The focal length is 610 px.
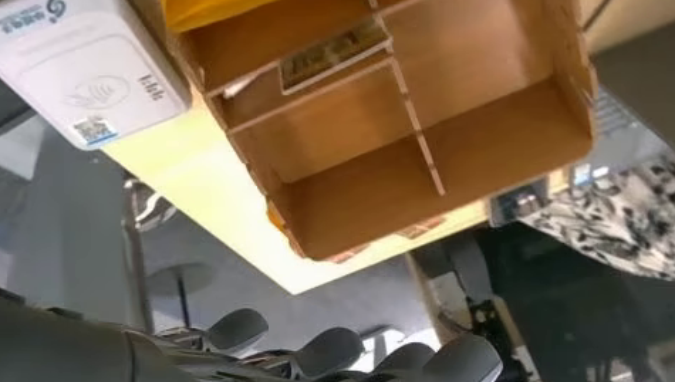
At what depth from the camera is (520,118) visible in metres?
0.406

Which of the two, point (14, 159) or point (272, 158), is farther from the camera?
point (14, 159)

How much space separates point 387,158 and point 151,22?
0.572 ft

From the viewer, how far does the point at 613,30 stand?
52.2cm

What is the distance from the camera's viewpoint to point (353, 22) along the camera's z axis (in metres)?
0.315

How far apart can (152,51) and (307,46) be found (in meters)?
0.107

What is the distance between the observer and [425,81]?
39.8 centimetres

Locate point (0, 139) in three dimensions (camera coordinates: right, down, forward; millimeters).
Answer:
(-827, -126, 1468)

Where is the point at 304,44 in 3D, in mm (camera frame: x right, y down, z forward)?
(-17, -76, 320)

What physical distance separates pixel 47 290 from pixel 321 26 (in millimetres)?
1221

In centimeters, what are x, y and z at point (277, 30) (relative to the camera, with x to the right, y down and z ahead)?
(-3.2, -8.6, 33.0)

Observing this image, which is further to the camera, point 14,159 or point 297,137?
point 14,159

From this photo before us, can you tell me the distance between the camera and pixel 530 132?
0.399 meters

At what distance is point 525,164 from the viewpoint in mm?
390

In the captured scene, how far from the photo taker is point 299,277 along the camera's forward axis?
2.498 feet

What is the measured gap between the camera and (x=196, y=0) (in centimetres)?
31.5

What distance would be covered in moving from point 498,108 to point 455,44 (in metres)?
0.056

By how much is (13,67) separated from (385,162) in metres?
0.236

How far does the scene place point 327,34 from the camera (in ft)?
1.042

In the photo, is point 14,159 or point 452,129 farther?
point 14,159

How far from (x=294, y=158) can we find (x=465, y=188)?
11.5 centimetres
